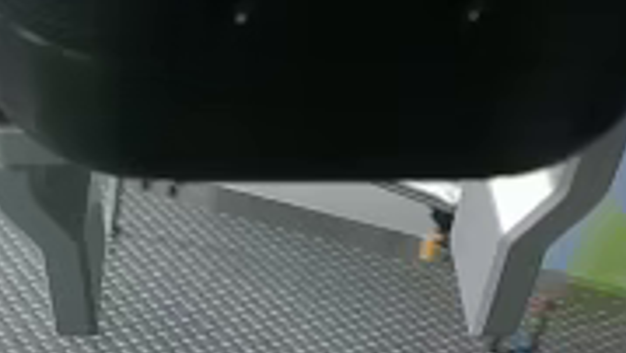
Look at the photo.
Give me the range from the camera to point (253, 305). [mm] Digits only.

934

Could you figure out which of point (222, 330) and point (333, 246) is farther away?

point (333, 246)

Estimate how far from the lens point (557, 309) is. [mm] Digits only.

1044

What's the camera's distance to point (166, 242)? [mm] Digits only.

1000

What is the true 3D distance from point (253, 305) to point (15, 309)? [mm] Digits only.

211

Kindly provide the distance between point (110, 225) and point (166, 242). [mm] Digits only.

56

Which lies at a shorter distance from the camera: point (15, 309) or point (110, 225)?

point (15, 309)

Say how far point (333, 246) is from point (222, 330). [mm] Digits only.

216

